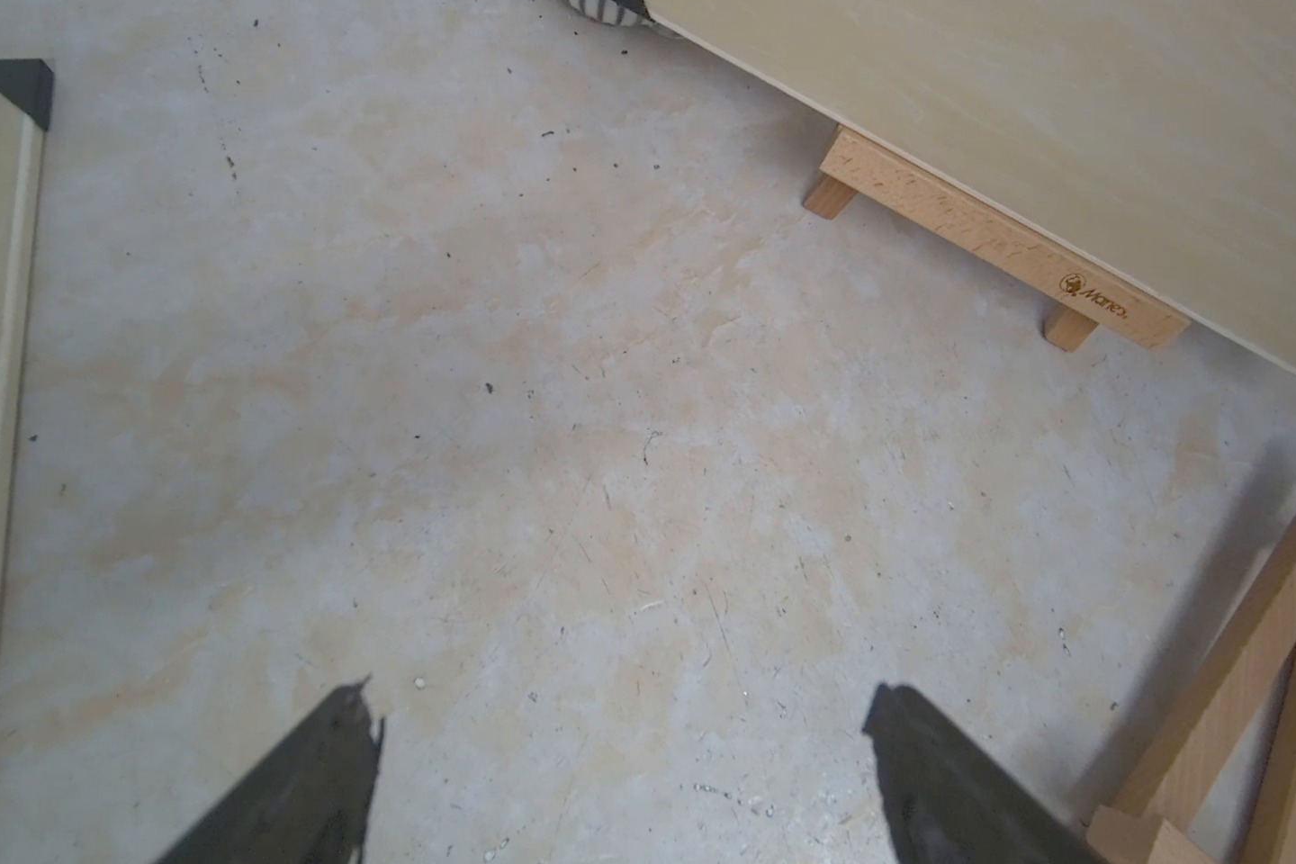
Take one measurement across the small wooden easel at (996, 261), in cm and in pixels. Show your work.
Actual span ~ 18.0 cm
Edges: (822, 165), (1153, 347)
Span in pixels = sqrt((1153 - 822)**2 + (347 - 165)**2) = 378 px
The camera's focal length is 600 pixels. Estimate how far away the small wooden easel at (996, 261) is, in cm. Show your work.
Distance = focal length * actual span / span in pixels = 600 * 18.0 / 378 = 28.6 cm
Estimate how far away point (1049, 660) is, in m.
0.282
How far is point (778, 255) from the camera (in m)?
0.327
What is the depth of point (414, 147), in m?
0.307
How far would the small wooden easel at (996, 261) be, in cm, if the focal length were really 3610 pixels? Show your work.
Distance = focal length * actual span / span in pixels = 3610 * 18.0 / 378 = 171.9 cm
